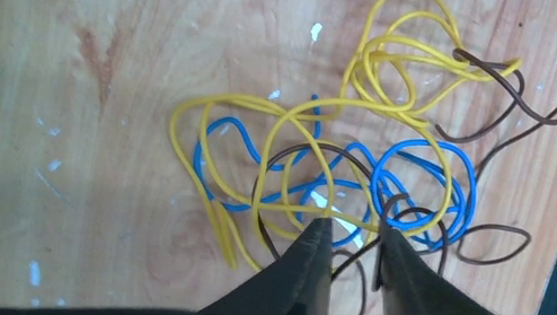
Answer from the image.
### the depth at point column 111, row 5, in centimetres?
Depth: 16.2 cm.

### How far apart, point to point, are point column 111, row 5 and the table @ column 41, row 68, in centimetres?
The distance is about 2.9 cm.

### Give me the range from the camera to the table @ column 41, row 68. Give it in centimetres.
That's 16.3 cm.

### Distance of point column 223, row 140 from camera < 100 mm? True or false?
false

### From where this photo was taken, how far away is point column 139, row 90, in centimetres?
16.9 cm or so.

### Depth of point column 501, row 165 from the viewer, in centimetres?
Approximately 19.5 cm.

